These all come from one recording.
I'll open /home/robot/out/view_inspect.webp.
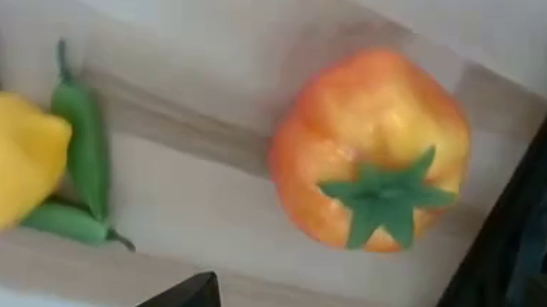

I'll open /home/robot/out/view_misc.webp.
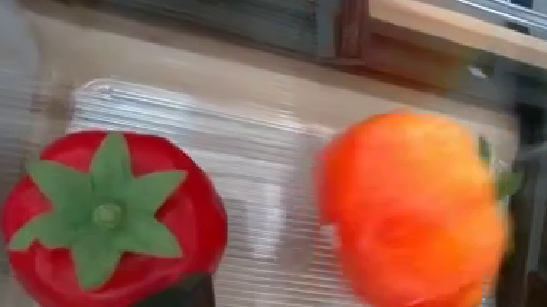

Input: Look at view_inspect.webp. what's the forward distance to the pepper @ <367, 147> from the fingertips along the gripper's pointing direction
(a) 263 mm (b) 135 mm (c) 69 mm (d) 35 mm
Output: c
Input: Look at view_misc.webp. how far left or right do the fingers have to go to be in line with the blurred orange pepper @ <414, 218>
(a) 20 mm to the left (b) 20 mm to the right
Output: b
